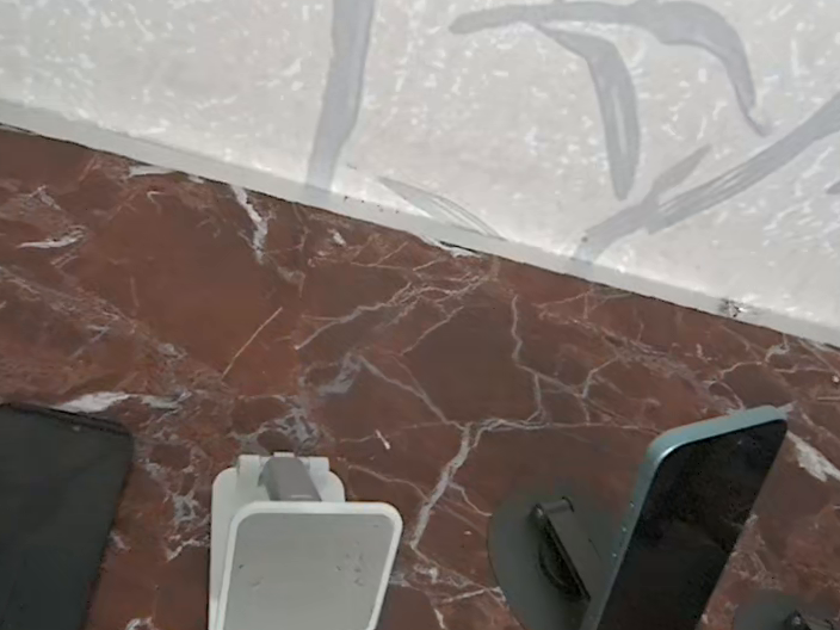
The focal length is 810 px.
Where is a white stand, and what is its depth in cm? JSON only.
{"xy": [306, 551], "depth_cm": 30.4}
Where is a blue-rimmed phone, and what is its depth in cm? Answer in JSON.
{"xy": [607, 586], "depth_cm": 33.4}
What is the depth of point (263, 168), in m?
0.575
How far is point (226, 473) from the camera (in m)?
0.396
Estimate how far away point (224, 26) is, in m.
0.506
